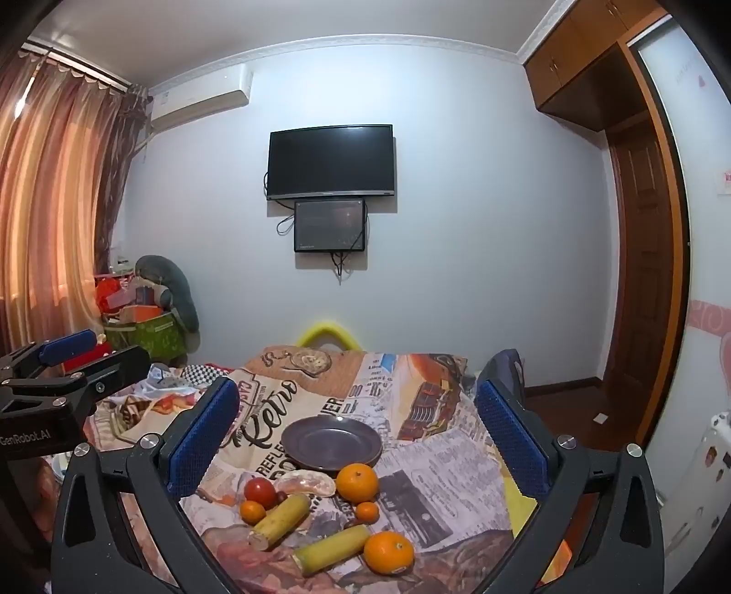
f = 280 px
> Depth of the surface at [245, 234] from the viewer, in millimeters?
about 1591 millimeters
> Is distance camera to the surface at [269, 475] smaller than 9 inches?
no
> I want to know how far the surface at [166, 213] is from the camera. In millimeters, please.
about 1591 millimeters
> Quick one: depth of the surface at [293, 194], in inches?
about 58 inches
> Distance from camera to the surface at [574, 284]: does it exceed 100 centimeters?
yes
